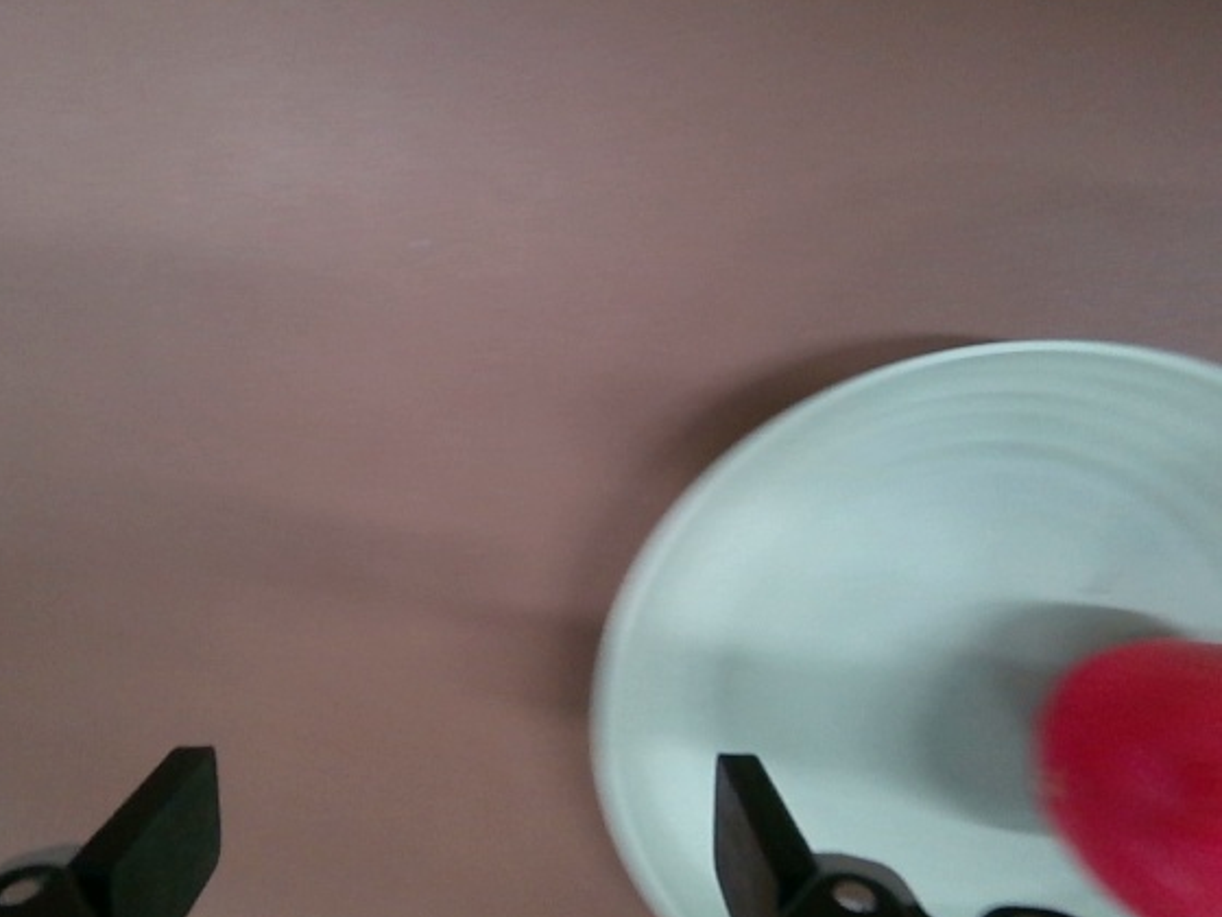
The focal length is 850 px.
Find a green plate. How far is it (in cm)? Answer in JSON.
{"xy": [854, 573], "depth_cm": 25.2}
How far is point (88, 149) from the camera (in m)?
0.268
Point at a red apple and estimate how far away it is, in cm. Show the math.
Location: (1135, 778)
Opposite edges: (1128, 645), (1128, 907)
Span in pixels = 907 - 645 = 262 px
Actual span ~ 6.6 cm
Distance = focal length * actual span / span in pixels = 850 * 6.6 / 262 = 21.4 cm
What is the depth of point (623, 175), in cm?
24.5
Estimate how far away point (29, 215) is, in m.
0.276
